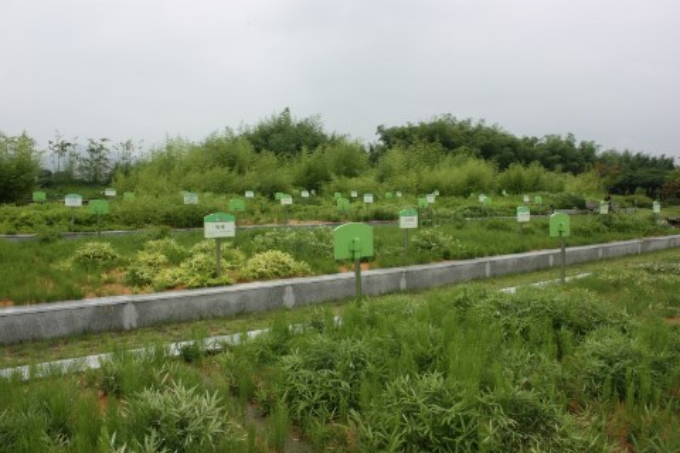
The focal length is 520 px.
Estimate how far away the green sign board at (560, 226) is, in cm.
634.0
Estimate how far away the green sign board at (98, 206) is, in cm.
885.9
